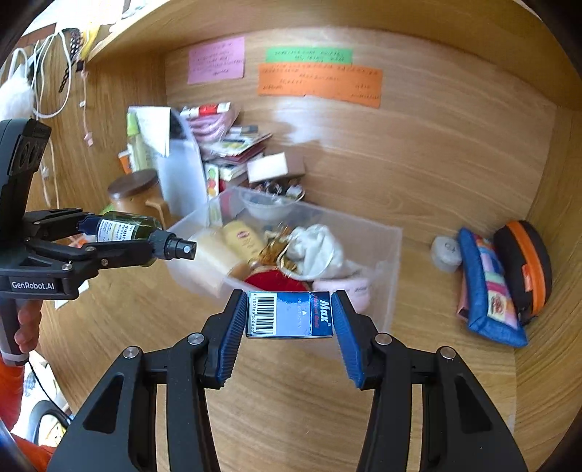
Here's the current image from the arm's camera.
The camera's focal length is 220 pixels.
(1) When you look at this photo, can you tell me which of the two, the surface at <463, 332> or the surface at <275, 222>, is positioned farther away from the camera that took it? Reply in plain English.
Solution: Between the surface at <463, 332> and the surface at <275, 222>, the one lying at greater depth is the surface at <275, 222>.
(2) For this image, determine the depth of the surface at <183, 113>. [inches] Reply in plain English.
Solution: The depth of the surface at <183, 113> is 12.7 inches.
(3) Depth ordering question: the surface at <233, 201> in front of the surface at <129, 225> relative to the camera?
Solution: no
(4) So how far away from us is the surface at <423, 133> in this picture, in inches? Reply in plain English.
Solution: The estimated depth of the surface at <423, 133> from the camera is 10.4 inches.
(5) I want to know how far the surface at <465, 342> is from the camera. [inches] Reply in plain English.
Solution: The z-distance from the camera to the surface at <465, 342> is 8.0 inches.
